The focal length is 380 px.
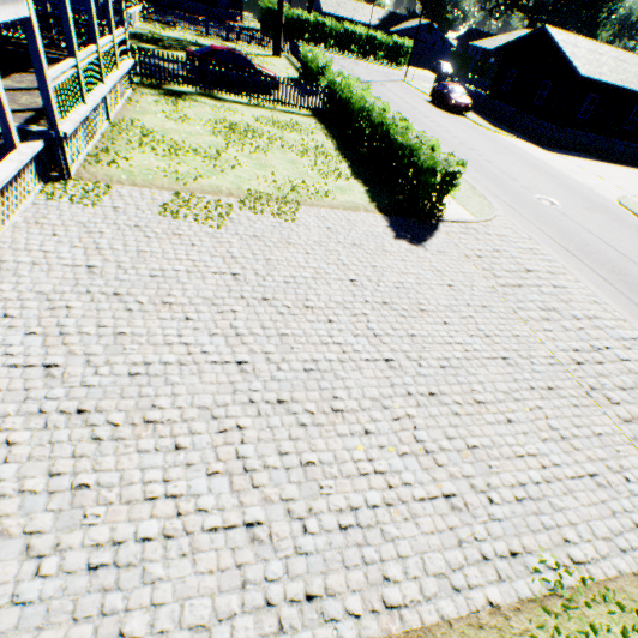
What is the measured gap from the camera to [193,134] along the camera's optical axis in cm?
1438

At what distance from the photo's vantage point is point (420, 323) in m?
7.72

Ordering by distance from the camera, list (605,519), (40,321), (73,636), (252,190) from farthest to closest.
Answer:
(252,190)
(40,321)
(605,519)
(73,636)

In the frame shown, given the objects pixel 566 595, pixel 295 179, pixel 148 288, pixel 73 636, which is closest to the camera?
pixel 73 636

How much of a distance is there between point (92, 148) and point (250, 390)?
9.94 meters

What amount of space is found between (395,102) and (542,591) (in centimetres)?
3257

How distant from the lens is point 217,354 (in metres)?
6.09

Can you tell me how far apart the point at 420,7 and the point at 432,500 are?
319 feet

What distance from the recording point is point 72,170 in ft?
32.2

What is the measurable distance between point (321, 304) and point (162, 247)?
352cm

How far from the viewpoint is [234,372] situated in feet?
19.2

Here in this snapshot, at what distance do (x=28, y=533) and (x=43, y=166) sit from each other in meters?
8.57

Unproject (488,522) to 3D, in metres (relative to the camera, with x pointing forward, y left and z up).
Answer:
(4.55, -2.15, -2.57)

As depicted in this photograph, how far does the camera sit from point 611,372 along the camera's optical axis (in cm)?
746

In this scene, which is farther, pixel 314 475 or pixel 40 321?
pixel 40 321

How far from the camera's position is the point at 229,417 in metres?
5.19

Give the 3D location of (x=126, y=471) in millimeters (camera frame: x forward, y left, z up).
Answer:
(4393, 2174, -1751)

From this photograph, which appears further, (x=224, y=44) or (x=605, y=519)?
(x=224, y=44)

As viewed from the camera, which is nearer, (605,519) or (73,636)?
(73,636)

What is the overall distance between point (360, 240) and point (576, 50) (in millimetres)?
32509

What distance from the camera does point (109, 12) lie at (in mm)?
13824

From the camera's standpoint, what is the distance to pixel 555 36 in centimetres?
3004

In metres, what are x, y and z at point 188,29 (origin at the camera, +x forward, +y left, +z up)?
(36.47, 11.32, 25.37)
